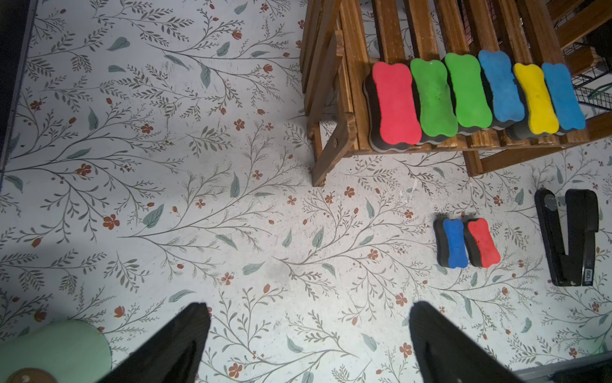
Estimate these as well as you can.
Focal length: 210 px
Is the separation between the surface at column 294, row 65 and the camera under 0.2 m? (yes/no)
No

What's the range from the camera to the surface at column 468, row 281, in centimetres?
34.2 cm or so.

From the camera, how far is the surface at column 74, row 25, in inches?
I'd say 12.4 in.

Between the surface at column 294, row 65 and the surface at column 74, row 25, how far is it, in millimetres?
326 mm or so.

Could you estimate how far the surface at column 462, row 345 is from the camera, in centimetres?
It's 6.8 cm away.

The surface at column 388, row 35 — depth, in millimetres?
About 217 mm from the camera.

